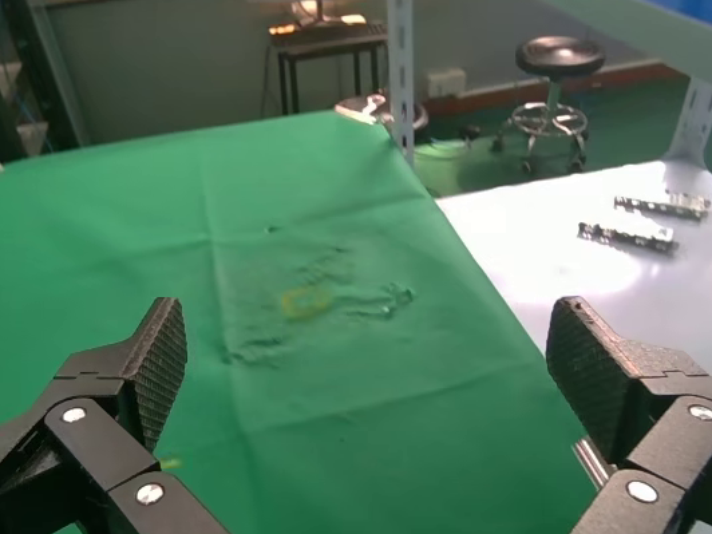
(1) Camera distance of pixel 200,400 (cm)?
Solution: Approx. 45.1 centimetres.
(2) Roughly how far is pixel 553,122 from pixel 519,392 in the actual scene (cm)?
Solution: Approx. 181.3 centimetres.
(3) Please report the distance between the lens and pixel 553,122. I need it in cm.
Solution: Approx. 206.5 centimetres.
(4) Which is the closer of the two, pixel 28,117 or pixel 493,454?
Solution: Pixel 493,454.
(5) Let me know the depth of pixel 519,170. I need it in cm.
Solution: Approx. 215.4 centimetres.
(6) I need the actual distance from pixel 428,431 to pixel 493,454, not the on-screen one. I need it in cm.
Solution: Approx. 4.7 centimetres.
